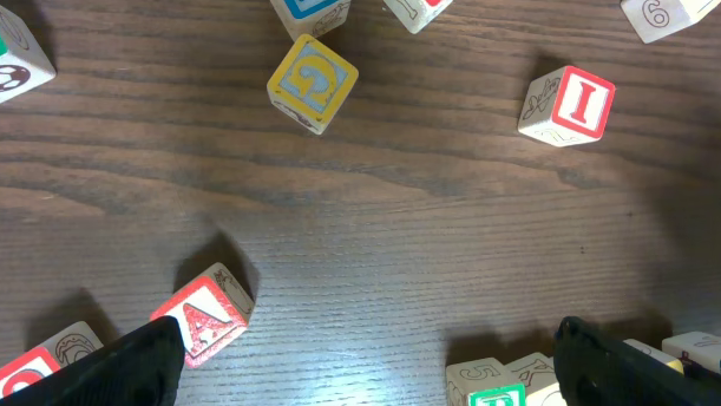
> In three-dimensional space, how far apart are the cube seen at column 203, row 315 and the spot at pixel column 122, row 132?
The distance separating the cube seen at column 203, row 315 and the spot at pixel column 122, row 132 is roughly 96 mm.
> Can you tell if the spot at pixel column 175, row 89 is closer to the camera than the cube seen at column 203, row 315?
no
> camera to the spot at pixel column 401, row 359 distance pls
The distance between the lens and the spot at pixel column 401, row 359 is 209 mm.
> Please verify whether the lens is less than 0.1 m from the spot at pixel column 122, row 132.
no
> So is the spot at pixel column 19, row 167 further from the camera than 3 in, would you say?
yes
